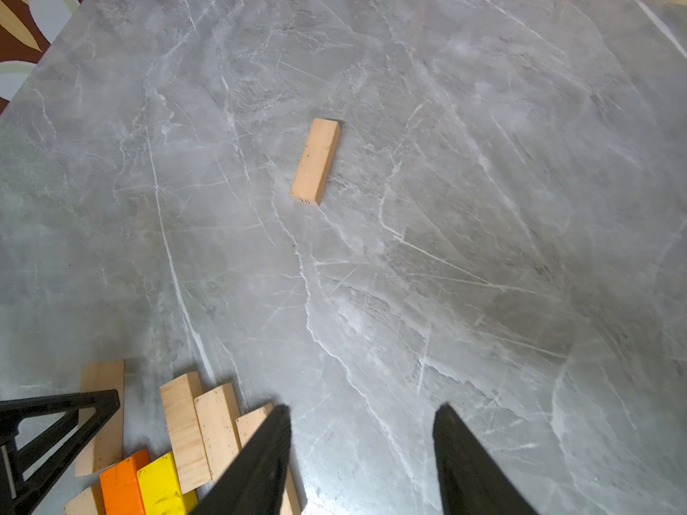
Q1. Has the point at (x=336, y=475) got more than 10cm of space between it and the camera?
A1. Yep.

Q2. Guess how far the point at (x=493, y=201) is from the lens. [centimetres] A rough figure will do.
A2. 24cm or so.

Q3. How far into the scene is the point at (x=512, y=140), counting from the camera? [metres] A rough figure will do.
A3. I'd say 0.25m.

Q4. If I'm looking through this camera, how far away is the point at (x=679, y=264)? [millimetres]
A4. 204mm.

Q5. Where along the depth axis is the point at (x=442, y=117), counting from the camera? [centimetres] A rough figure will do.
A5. I'd say 27cm.

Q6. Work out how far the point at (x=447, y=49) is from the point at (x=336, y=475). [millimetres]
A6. The distance is about 368mm.

